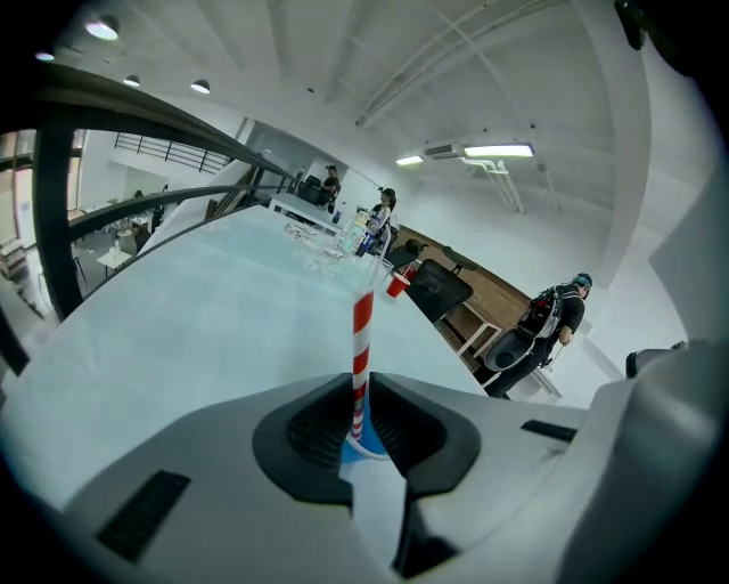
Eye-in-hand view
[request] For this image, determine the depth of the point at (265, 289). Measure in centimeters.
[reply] 32 cm
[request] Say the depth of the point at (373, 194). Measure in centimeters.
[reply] 567 cm
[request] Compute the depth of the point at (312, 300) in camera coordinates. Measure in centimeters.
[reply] 38 cm
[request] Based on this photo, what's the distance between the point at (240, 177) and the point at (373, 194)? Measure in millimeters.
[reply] 4278 mm
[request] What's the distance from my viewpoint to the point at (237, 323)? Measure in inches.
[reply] 9 in
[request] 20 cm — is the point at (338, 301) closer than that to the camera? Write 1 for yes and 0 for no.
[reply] 0
